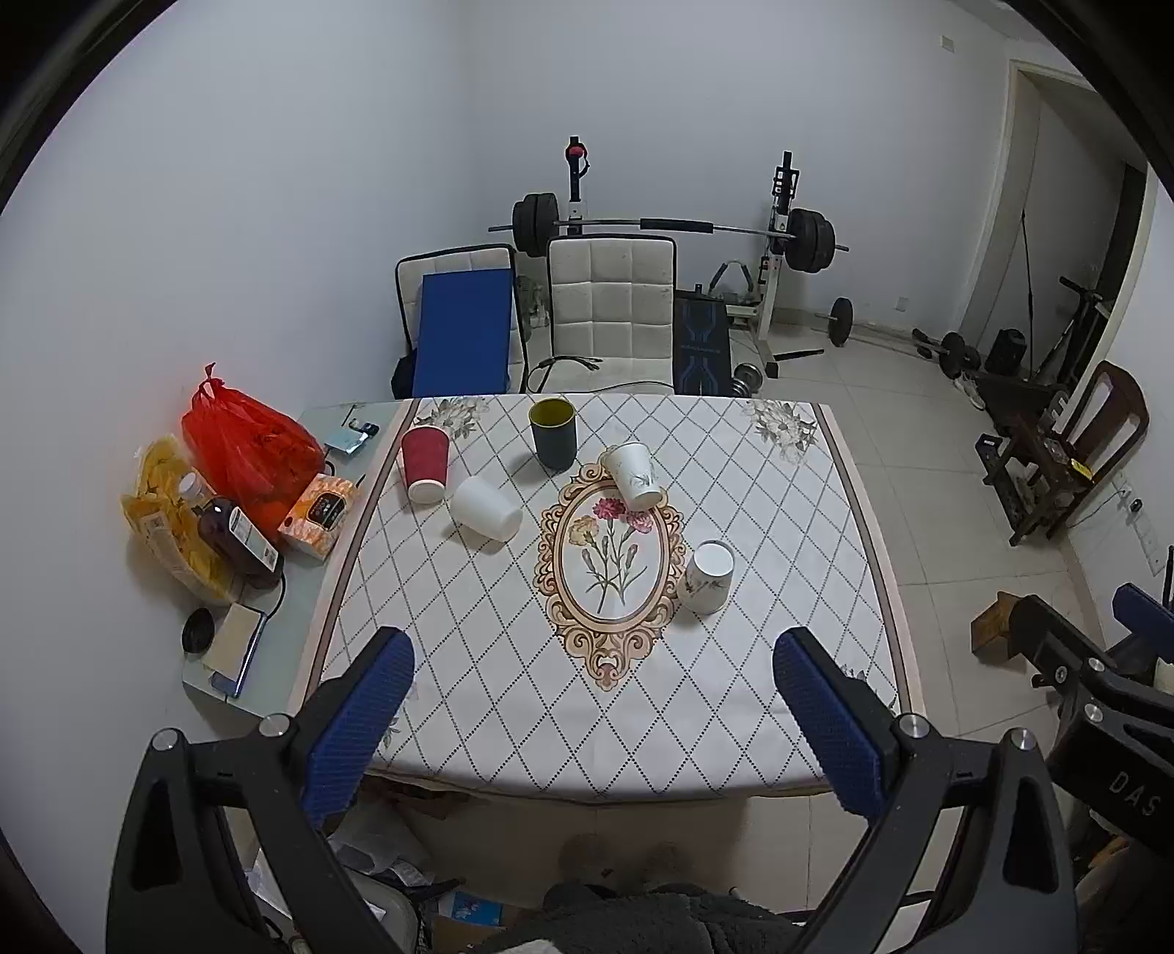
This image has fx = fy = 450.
- Trimming one side off the image so that the part of the red bag at (254, 455) is cut out, which side goes, the right or left?
- Left.
- Which side of the red bag at (254, 455) do I nudge, left or right, so it ends up farther from the middle of the image?
- Right.
